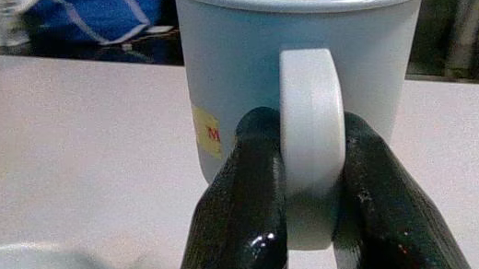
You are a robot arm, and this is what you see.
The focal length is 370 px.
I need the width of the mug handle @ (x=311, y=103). 12 mm
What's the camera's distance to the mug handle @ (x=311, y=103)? 73 mm
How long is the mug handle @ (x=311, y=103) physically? 46 mm
